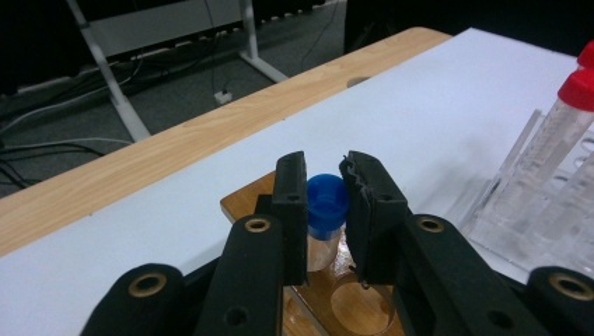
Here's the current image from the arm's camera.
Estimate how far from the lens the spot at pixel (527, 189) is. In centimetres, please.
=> Approximately 17.3 cm.
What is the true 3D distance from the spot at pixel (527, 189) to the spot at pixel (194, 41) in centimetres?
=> Approximately 219.5 cm.
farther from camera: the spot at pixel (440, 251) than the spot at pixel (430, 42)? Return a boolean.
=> False
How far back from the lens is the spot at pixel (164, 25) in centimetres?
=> Approximately 143.0 cm.
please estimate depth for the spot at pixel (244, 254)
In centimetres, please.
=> Approximately 5.9 cm.
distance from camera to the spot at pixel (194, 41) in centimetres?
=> Approximately 201.9 cm.
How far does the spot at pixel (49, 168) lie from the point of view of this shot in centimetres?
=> Approximately 120.2 cm.
